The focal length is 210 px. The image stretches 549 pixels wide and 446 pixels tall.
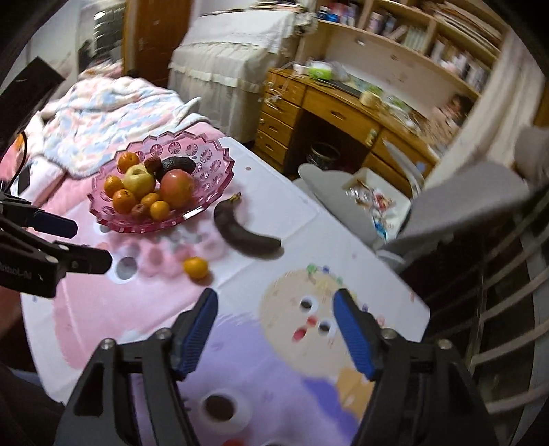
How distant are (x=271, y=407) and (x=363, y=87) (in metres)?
1.76

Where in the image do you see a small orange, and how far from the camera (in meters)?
(196, 268), 0.274 meters

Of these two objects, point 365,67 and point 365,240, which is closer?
point 365,240

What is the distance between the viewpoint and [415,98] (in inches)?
37.16

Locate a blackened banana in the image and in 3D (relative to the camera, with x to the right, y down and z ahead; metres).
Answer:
(244, 231), at (-0.048, -0.007, 0.326)

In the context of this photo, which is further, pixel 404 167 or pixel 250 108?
pixel 250 108

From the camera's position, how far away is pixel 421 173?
710 mm

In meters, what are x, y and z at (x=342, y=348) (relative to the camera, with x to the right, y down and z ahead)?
(0.099, 0.166, 0.270)

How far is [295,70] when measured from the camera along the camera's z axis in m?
1.13

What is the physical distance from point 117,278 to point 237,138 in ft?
5.01

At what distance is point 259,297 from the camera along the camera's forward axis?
296 mm

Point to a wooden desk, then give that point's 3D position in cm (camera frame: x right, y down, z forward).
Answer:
(330,112), at (29.9, -67.9, 98.1)

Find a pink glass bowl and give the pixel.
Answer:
[210,199]

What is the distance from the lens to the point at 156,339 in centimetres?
7.0

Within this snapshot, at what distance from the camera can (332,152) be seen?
58.34 inches

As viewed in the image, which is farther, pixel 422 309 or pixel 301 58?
pixel 301 58

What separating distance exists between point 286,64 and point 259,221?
1.45 m

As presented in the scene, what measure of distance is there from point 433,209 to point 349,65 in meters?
1.40

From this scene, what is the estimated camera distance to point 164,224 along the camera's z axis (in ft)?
0.83

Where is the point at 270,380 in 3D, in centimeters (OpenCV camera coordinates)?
(-0.7, 18.9, 22.7)

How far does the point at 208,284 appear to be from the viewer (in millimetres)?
291
